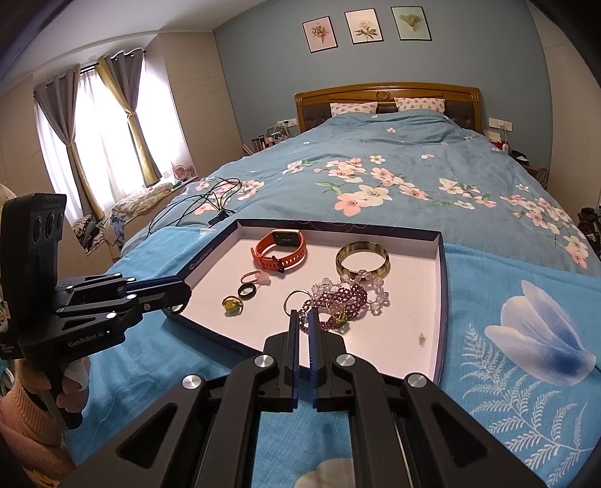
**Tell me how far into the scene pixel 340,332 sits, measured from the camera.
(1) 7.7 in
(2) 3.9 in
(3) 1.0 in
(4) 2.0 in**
1

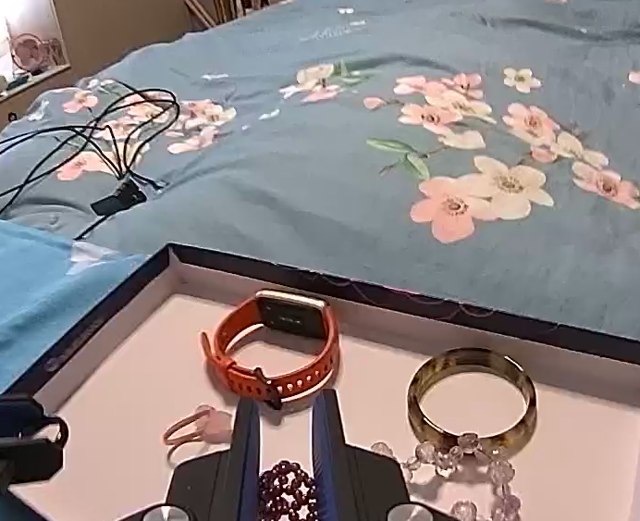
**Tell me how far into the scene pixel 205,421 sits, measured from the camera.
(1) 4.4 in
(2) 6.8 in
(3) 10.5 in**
3

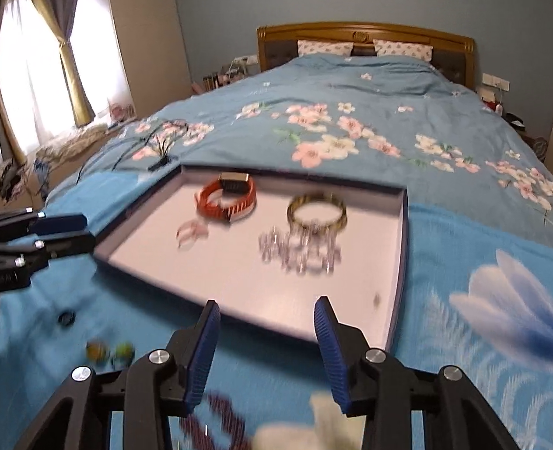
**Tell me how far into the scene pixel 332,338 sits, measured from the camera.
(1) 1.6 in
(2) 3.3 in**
2

